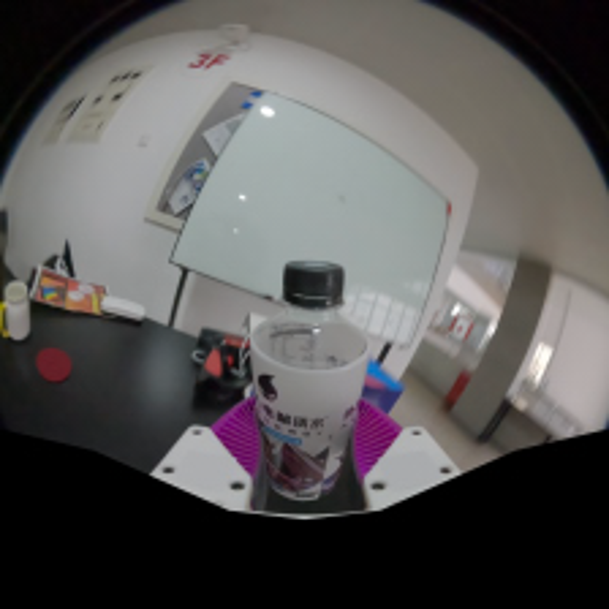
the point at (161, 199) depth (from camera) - 1.04 meters
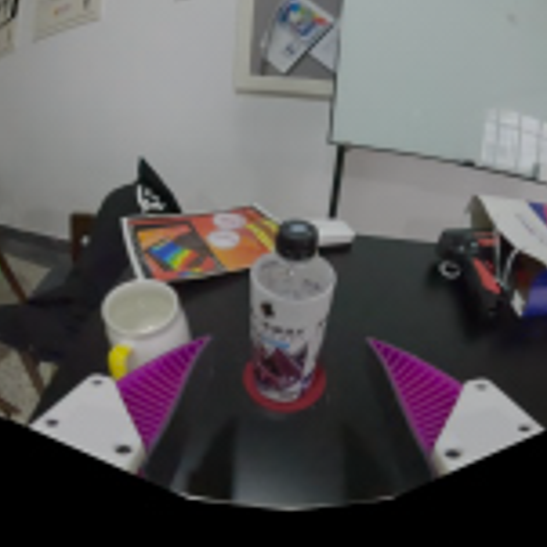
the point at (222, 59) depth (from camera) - 1.04 meters
